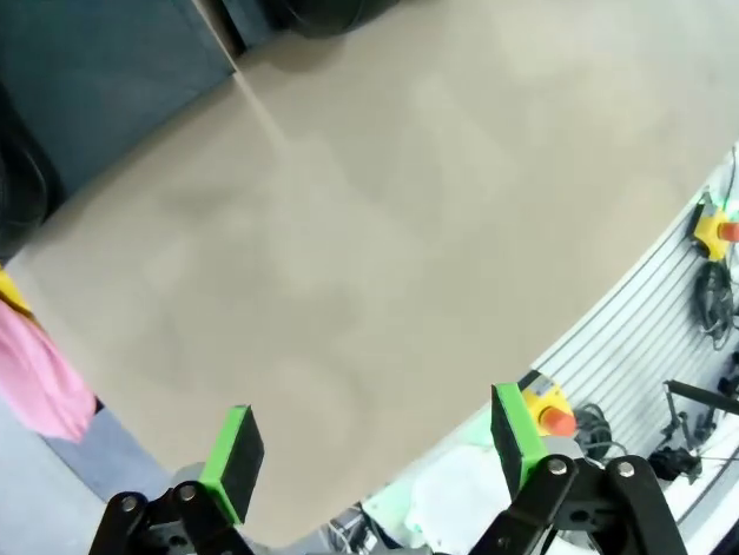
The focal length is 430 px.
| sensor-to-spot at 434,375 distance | 38.3 centimeters |
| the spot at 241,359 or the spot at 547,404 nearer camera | the spot at 241,359 |
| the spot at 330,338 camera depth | 35.3 centimeters |
